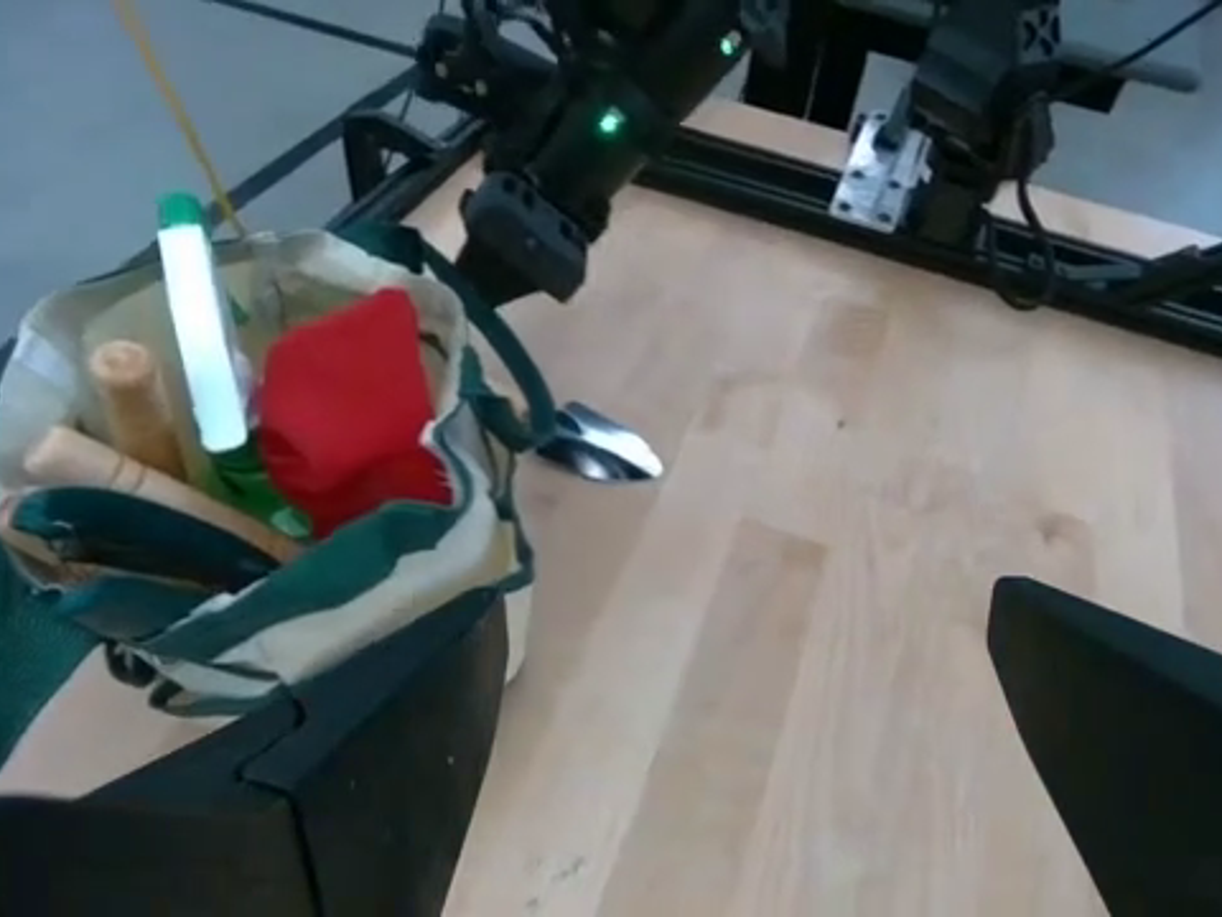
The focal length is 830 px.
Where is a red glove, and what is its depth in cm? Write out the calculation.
Location: (344, 385)
Opposite edges: (259, 430), (432, 398)
Size in the image = sqrt((432 - 259)^2 + (430 - 398)^2) = 176 px
Physical size: about 5.5 cm
Depth = focal length * physical size / size in the image = 830 * 5.5 / 176 = 25.9 cm
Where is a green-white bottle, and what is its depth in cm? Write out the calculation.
Location: (189, 304)
Opposite edges: (160, 221), (259, 519)
Size in the image = sqrt((259 - 160)^2 + (519 - 221)^2) = 314 px
Physical size: about 10.5 cm
Depth = focal length * physical size / size in the image = 830 * 10.5 / 314 = 27.8 cm
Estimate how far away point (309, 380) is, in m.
0.267
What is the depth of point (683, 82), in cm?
35.6
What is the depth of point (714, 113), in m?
0.727
